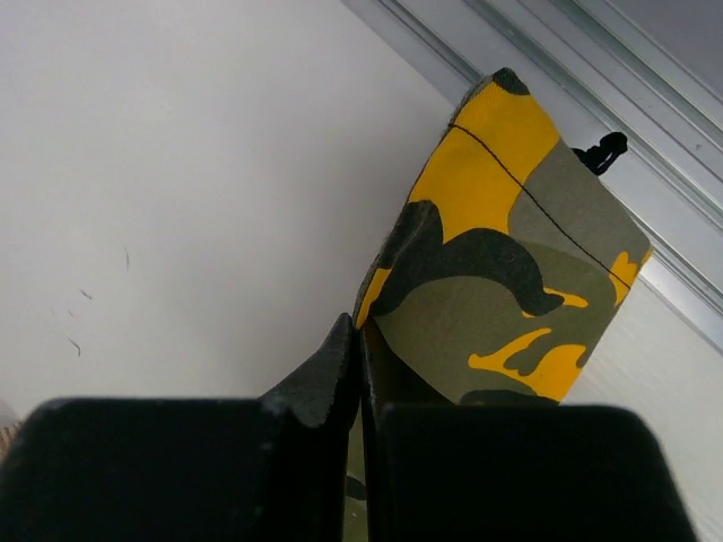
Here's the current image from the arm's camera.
Query: If I'm looking through this camera, how far away is the leg cuff at (508, 282)? (in centimetres)
Result: 16.9 cm
Query: If I'm looking through this camera, how far away is the surface at (214, 330)? (in centimetres)
Result: 28.9 cm
Query: If I'm looking through this camera, how far away is the metal frame rail at (565, 68)? (in centimetres)
Result: 23.5 cm
Query: If I'm looking through this camera, how far away is the surface at (473, 386)? (in centimetres)
Result: 18.1 cm
Query: If I'm looking through this camera, how far away is the surface at (490, 309)? (in centimetres)
Result: 17.1 cm
